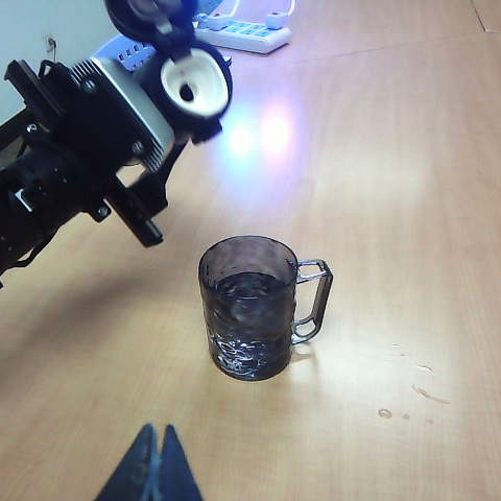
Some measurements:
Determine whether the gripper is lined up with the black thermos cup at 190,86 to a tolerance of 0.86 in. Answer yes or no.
No
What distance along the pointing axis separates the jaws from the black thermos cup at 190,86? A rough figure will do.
About 0.26 m
